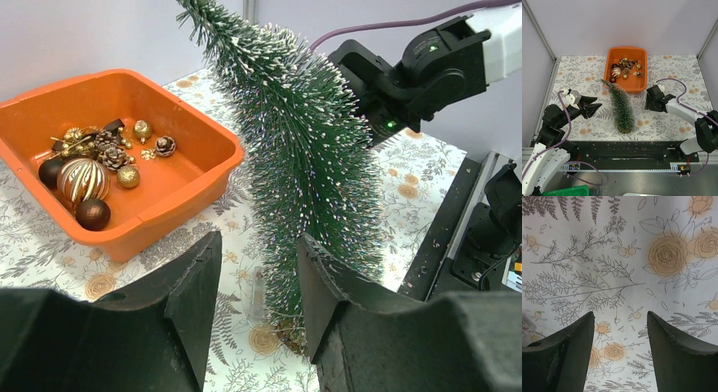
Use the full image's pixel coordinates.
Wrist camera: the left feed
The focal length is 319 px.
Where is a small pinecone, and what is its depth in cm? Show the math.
Pixel: (166, 144)
Edges: (166, 135), (166, 157)
Apparent size = 157 − 135 = 22 px
True size ≈ 4.0 cm
Distance from the camera = focal length × true size / apparent size = 319 × 4.0 / 22 = 58.0 cm
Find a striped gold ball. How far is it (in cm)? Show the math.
Pixel: (81, 178)
Edges: (73, 160), (89, 198)
Apparent size = √((89 − 73)² + (198 − 160)²) = 41 px
True size ≈ 6.5 cm
Distance from the camera = focal length × true size / apparent size = 319 × 6.5 / 41 = 50.6 cm
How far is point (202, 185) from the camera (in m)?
0.44
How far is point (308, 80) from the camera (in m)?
0.16
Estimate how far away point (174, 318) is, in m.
0.07
